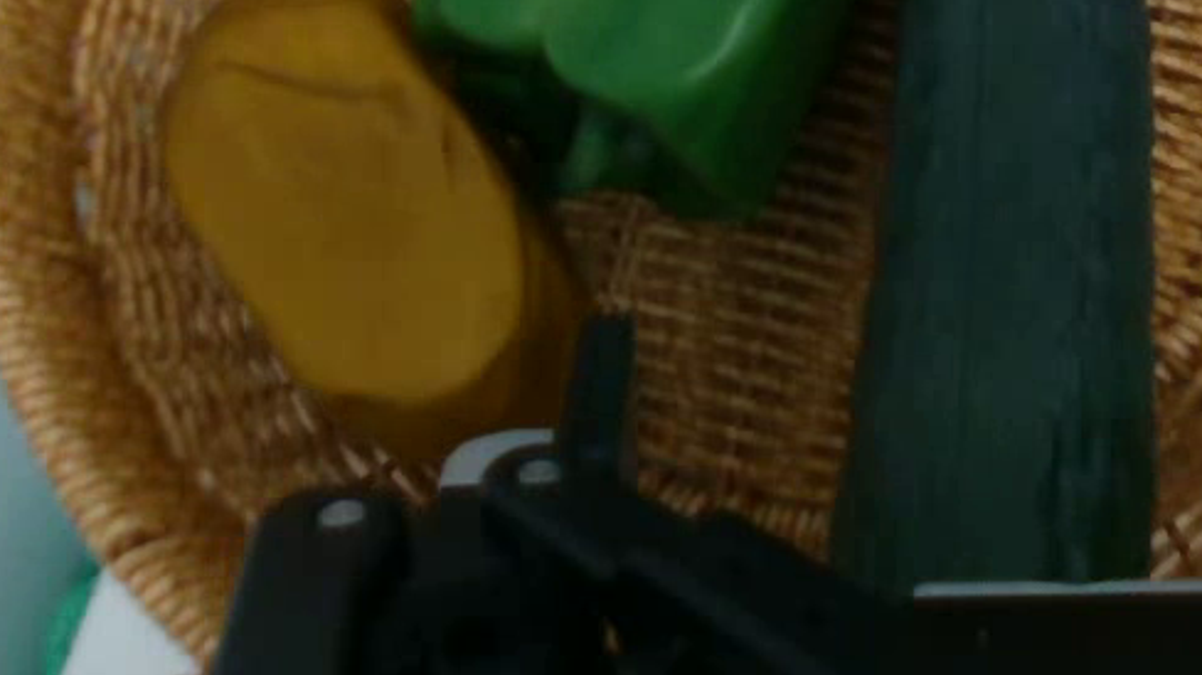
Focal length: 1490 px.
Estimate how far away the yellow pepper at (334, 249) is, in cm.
22.6
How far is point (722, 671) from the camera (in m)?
0.112
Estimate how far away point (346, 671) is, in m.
0.108
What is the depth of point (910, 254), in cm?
20.3
